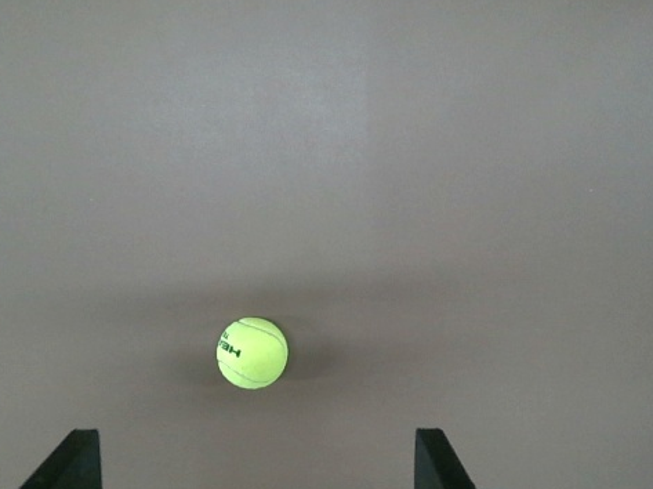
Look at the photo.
Please tell me the depth of pixel column 97, row 365 as seen from the camera. [inches] Round it. Just the number.
21
What's the camera depth reading for pixel column 489, row 325 (inches)? Round it. Just the number.
22
What is the direct line distance between pixel column 285, row 408 and pixel column 7, row 303 (inches)? Round it. Just the number.
12
If you measured straight from pixel column 287, row 275 to pixel column 489, row 325 with a ruler, what would you get (inches)? Round it. Just the number.
8
What's the range from the camera to pixel column 7, row 303 (inches)? Round it. Just the number.
20
Is the separation between pixel column 590, row 246 and the camera under 30 in? Yes or no?
Yes
Please compute the straight-line distance between pixel column 97, row 365 and pixel column 267, row 54. [inches] Round it. Just the number.
14
